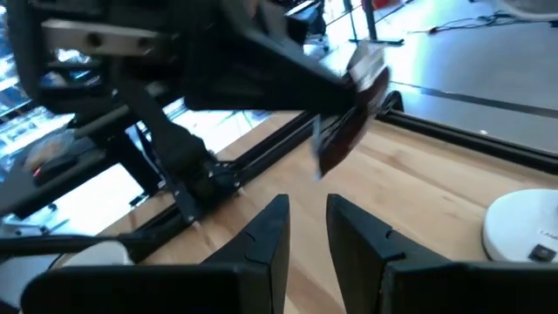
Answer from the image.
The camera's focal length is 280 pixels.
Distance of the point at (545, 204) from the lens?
In camera coordinates, the point at (545, 204) has a depth of 12.4 inches.
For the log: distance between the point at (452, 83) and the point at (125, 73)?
In the real scene, the point at (452, 83) and the point at (125, 73) are separated by 95.0 inches, point to point.
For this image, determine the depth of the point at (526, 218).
From the lens, the point at (526, 218) is about 12.2 inches away.
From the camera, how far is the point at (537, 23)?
From the lens, the point at (537, 23) is about 90.4 inches away.
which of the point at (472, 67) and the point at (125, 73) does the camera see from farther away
Of the point at (472, 67) and the point at (125, 73), the more distant from the viewpoint is the point at (472, 67).
